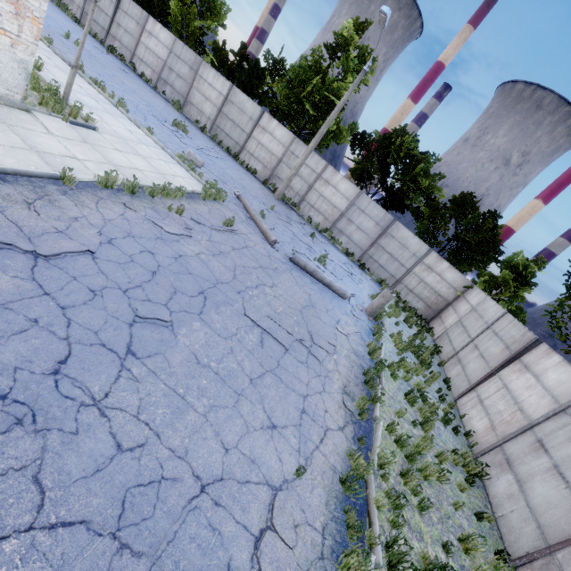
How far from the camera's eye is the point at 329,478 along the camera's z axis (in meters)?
4.81

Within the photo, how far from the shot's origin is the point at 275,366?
241 inches

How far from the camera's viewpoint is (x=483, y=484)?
25.6ft

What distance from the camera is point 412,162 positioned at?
22.5 m

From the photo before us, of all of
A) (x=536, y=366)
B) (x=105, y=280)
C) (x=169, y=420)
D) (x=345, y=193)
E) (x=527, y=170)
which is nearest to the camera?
(x=169, y=420)

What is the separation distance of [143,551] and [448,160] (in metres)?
93.2

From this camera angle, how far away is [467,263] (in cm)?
2022

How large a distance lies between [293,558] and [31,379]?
380cm

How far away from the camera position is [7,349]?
132 inches

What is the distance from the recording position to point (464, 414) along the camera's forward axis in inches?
401

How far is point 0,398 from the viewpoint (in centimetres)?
298

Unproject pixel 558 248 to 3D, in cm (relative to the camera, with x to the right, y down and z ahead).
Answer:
(7423, -1005, 7750)

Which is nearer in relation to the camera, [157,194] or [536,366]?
[157,194]

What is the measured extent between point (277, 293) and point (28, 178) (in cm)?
622

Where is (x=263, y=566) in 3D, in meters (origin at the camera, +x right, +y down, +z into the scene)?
(-0.25, 3.22, 3.26)

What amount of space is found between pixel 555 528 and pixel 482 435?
10.6 ft

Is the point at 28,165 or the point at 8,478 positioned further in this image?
the point at 28,165

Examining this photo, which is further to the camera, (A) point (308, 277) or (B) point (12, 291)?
(A) point (308, 277)

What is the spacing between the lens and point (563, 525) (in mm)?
5797

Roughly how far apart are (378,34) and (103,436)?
325 ft

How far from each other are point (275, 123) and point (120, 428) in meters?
20.6

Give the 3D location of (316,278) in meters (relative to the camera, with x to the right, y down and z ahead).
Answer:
(1.27, -0.28, 11.73)

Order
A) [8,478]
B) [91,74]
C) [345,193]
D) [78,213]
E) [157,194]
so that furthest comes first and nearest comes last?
[345,193] → [91,74] → [157,194] → [78,213] → [8,478]
